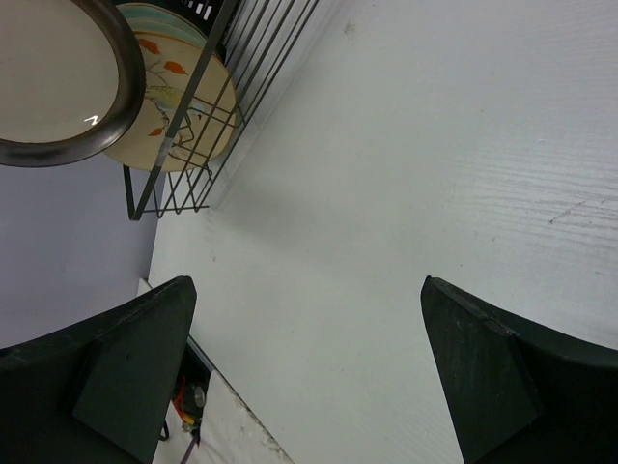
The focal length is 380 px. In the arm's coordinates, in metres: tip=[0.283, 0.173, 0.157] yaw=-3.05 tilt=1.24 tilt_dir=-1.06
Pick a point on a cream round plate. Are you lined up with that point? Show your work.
Cream round plate: at (170, 58)
Going straight down, the gripper lands at: (490, 289)
Gap right in the picture ≈ -0.296 m
Gap up in the picture ≈ 0.276 m
Picture right, in the arm's axes = (cos(yaw), sin(yaw)) = (cos(-3.05), sin(-3.05)) = (-0.996, -0.091)
Picture up, in the arm's axes = (-sin(yaw), cos(yaw)) = (0.091, -0.996)
Move = gap right × picture right + gap up × picture up = -0.296 × (-0.996, -0.091) + 0.276 × (0.091, -0.996) = (0.320, -0.248) m
Goal = tip + move = (0.283, 0.173) + (0.320, -0.248) = (0.603, -0.075) m
Length of the move = √(0.320² + (-0.248)²) = 0.405 m
Lined up (within 0.02 m)? 0.405 ≥ 0.02, so no
